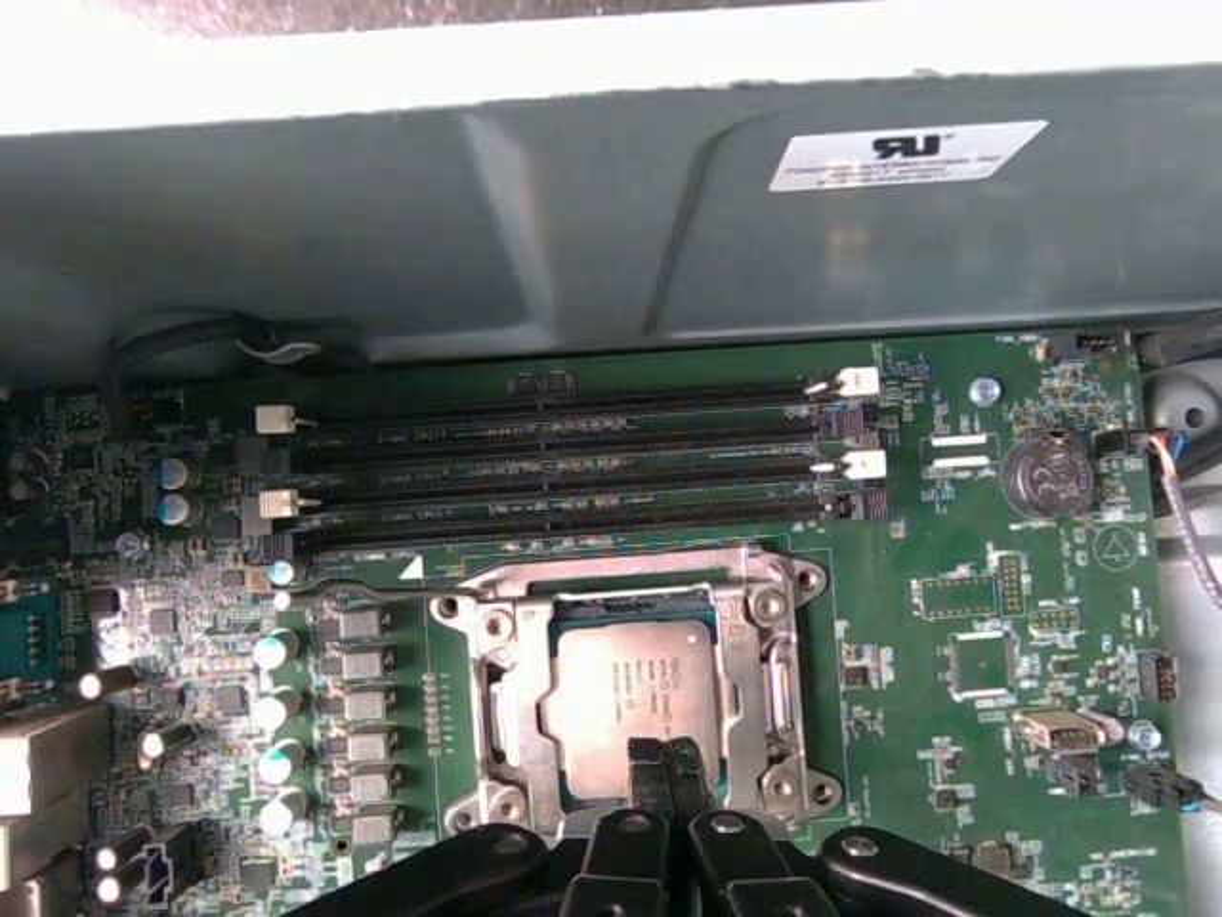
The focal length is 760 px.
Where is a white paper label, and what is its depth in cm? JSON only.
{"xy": [965, 151], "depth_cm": 9.3}
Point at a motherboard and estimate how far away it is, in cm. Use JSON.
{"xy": [375, 612], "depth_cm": 19.0}
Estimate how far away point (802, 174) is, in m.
0.097
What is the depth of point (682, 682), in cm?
18.9
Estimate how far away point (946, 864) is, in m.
0.100
